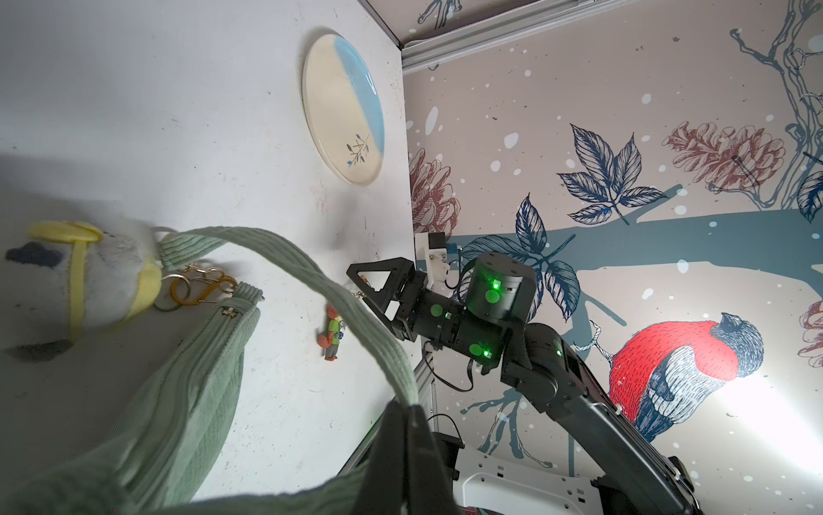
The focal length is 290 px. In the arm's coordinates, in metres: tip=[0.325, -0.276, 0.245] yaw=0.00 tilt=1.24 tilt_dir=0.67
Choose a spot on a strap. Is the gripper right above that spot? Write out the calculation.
Strap: pixel (184, 247)
Where the gripper would land: (77, 359)
Offset right in the image ≈ 0.044 m
Offset up in the image ≈ 0.074 m
Image right, in the arm's axes = (cos(yaw), sin(yaw)) = (cos(0.00), sin(0.00)) = (1.000, 0.000)
Image up, in the arm's axes = (-sin(yaw), cos(yaw)) = (0.000, 1.000)
Move = offset right × image right + offset up × image up = 0.044 × (1.000, 0.000) + 0.074 × (0.000, 1.000) = (0.044, 0.074) m
Goal = tip + move = (0.325, -0.276) + (0.044, 0.074) = (0.369, -0.202) m
Length of the move = √(0.044² + 0.074²) = 0.086 m
Lined up (within 0.02 m)? 0.086 ≥ 0.02, so no
